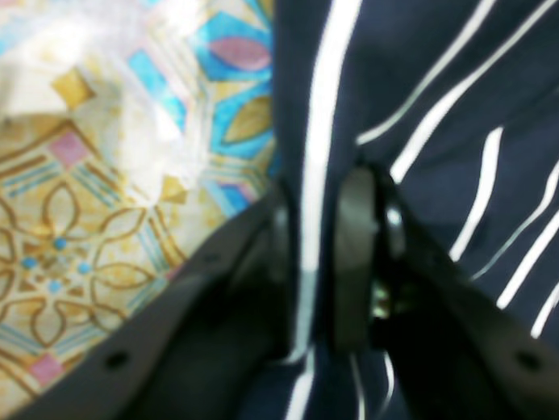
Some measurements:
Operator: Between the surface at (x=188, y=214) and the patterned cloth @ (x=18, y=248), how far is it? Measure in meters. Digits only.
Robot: 0.04
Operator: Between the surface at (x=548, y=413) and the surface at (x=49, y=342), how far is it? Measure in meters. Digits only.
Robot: 0.13
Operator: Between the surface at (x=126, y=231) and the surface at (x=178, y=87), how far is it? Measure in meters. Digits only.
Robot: 0.04
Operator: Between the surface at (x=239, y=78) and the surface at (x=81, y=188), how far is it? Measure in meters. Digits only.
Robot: 0.05
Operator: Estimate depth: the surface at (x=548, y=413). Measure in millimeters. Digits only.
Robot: 50
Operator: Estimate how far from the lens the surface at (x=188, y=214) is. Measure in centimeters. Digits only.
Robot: 13
